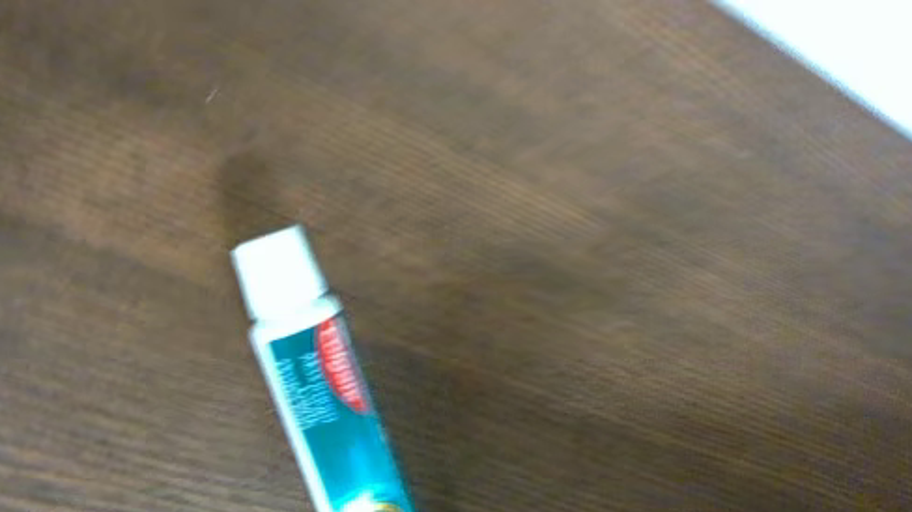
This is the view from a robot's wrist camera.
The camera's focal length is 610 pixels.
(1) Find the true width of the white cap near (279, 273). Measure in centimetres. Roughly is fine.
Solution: 2 centimetres.
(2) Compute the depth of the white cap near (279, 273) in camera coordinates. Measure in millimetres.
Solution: 144 millimetres.
